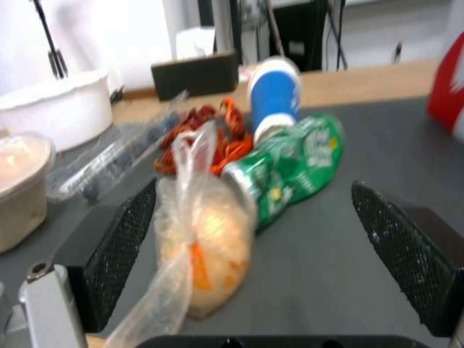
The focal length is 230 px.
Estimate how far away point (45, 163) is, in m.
0.273
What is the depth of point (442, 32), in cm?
207.5
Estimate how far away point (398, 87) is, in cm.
48.4
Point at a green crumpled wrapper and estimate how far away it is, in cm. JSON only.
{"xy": [290, 164], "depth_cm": 24.6}
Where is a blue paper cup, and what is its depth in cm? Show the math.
Location: (273, 94)
Edge pixels: (250, 101), (300, 95)
Span in pixels = √((300 - 250)² + (101 - 95)²) = 50 px
Real span ≈ 7.9 cm
Depth = focal length × real span / span in pixels = 230 × 7.9 / 50 = 36.3 cm
